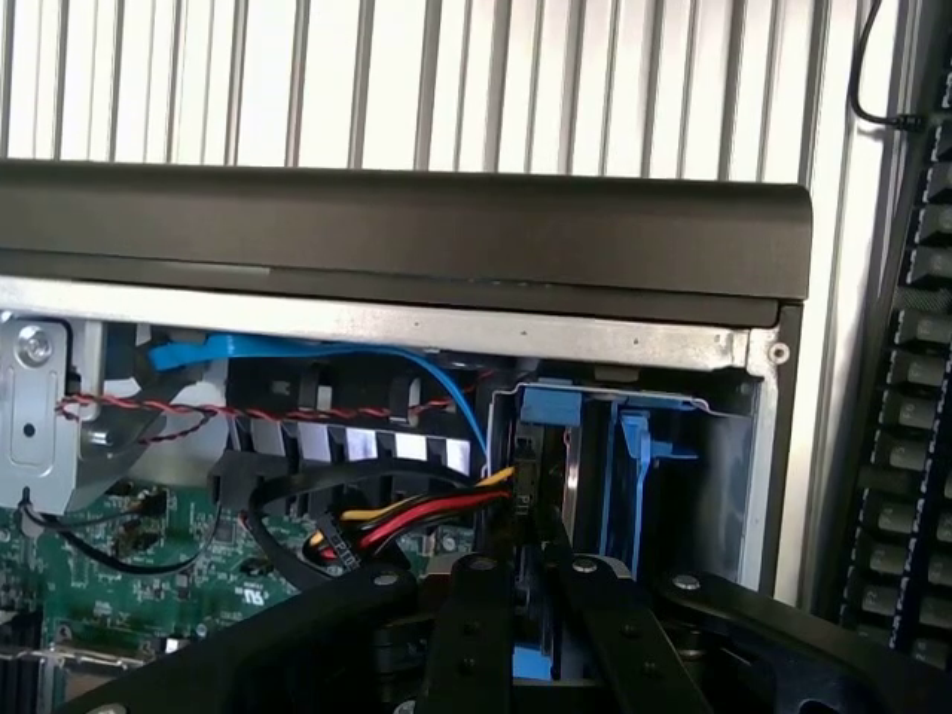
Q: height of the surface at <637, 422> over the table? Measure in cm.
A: Its height is 14.5cm.
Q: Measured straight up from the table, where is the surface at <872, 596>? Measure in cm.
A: It's 3.7cm up.
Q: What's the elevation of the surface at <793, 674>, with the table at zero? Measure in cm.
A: It's 23.6cm up.
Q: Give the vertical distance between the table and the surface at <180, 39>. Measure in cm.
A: It's 0.0cm up.
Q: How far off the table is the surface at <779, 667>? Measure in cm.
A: Its height is 23.4cm.
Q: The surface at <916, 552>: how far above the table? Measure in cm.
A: Its height is 3.4cm.
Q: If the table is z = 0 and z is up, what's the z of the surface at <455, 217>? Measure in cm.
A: Its height is 17.6cm.
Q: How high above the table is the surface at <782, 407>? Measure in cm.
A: Its height is 17.3cm.
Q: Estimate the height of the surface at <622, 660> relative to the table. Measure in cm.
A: It's 24.6cm up.
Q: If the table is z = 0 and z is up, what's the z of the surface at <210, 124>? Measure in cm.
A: It's 0.0cm up.
